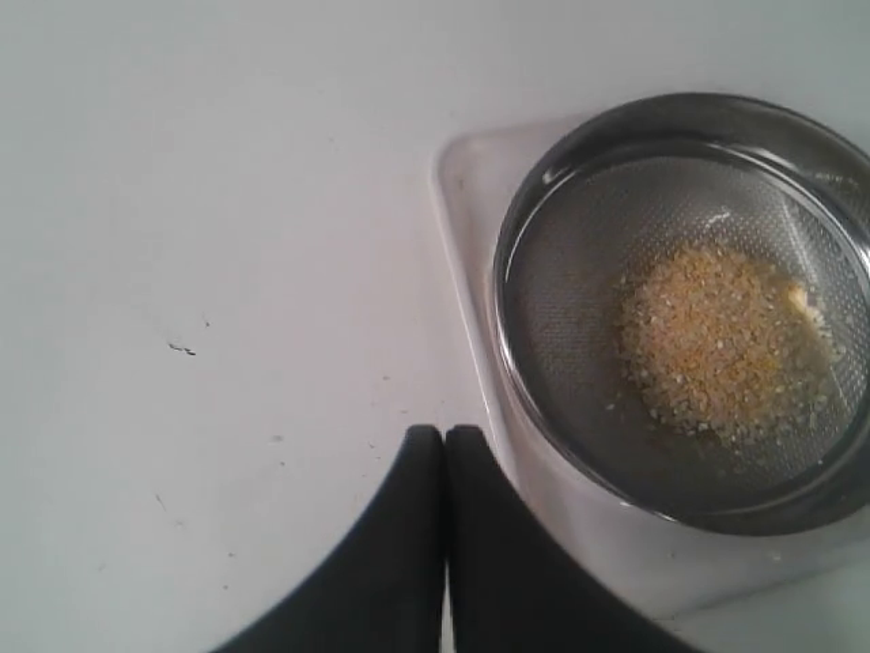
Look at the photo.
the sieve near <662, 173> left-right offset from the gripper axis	Right by 4.9 in
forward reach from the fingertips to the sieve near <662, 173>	10.5 in
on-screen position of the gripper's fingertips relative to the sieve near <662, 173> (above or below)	Below
